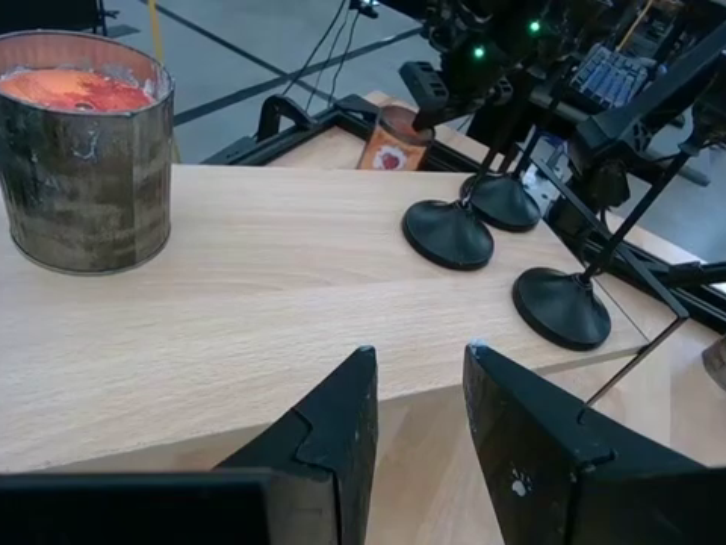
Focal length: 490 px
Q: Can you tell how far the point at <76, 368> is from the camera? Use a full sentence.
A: The camera depth at the point at <76, 368> is 20.7 cm.
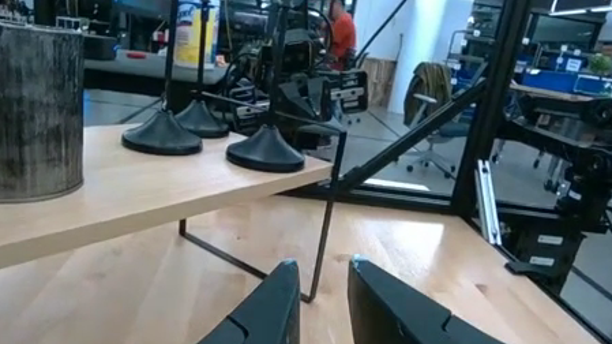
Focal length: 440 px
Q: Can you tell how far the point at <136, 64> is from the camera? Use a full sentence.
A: The camera depth at the point at <136, 64> is 110.2 cm.
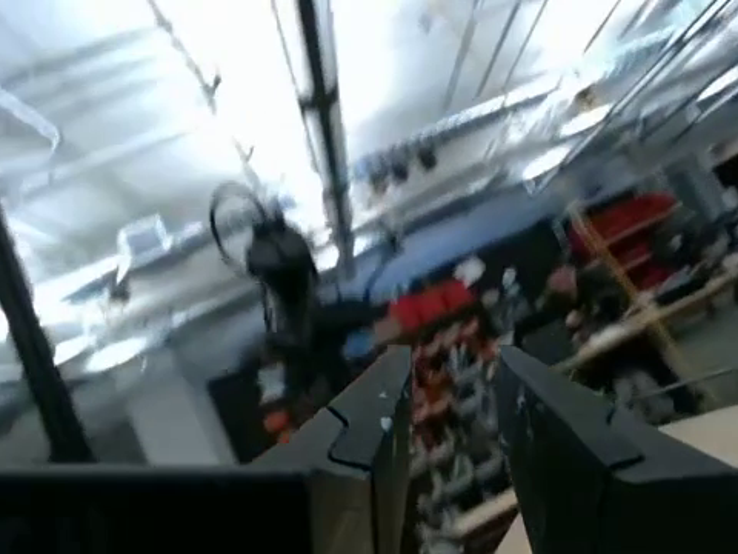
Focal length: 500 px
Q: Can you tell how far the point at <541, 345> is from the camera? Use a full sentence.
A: The camera depth at the point at <541, 345> is 238.5 cm.
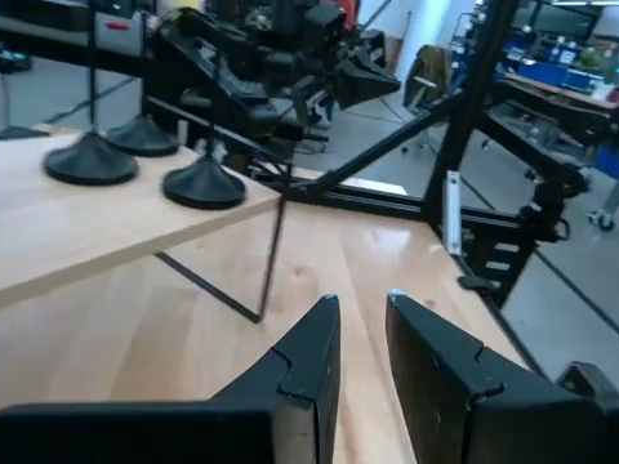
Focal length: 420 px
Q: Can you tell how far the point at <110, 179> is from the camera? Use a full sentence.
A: The camera depth at the point at <110, 179> is 32.1 cm.
